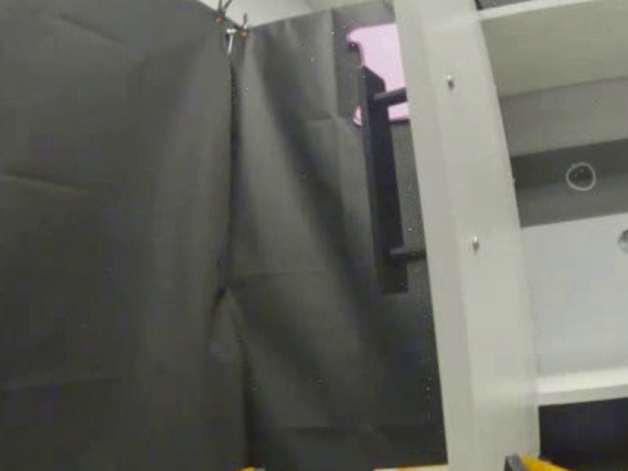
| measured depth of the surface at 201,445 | 36.9 inches |
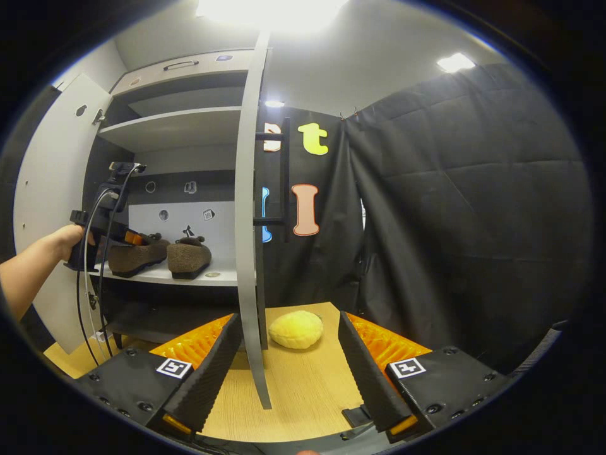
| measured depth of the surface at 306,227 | 42.1 inches |
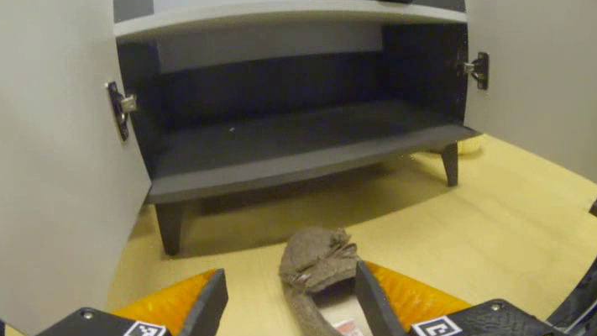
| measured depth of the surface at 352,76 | 18.3 inches |
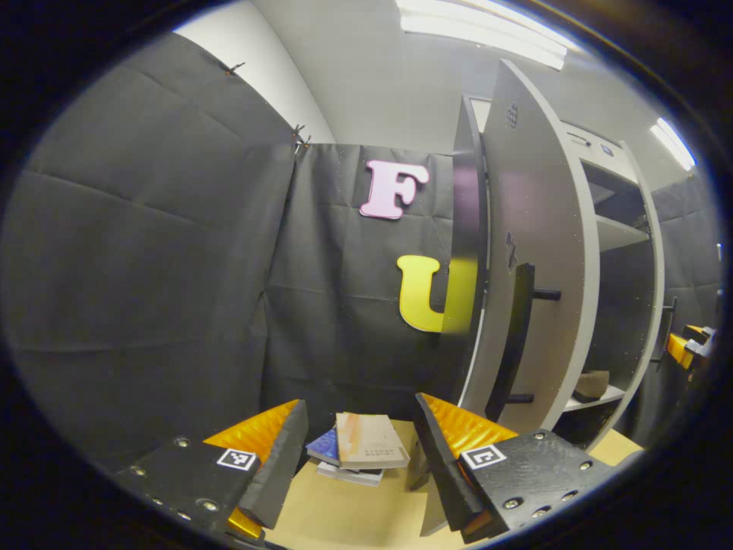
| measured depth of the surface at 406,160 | 45.0 inches |
